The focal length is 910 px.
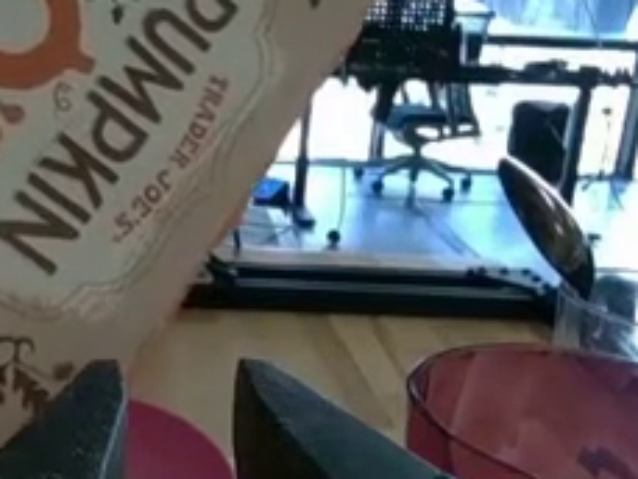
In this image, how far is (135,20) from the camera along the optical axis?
0.24m

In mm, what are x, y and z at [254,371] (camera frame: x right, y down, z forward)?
(-7, 15, 104)

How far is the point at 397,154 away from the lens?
4.31 m

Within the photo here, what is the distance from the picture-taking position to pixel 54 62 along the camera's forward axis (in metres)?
0.23

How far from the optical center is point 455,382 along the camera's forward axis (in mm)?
266

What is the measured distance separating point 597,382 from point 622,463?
0.02m

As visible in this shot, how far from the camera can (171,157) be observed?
0.791ft

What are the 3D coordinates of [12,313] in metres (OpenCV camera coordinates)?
(-0.077, 0.019, 0.219)

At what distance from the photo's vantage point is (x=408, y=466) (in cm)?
8.0

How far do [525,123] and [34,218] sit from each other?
443.3 centimetres

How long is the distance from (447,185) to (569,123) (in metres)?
0.68

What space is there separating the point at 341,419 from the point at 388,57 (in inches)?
170.69

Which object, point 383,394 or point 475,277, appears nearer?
point 383,394

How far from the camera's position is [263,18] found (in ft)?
0.83

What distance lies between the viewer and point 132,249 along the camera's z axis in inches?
9.26

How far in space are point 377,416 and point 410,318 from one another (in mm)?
200

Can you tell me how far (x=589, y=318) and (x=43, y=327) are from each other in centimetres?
23.4

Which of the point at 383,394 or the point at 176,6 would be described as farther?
the point at 383,394

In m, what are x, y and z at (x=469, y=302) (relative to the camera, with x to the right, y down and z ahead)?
(0.121, 0.053, 0.805)

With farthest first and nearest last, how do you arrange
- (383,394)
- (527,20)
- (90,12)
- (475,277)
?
(527,20) > (475,277) > (383,394) > (90,12)

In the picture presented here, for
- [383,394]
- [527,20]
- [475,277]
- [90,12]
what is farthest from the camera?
[527,20]

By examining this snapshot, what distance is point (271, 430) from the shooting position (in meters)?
0.09
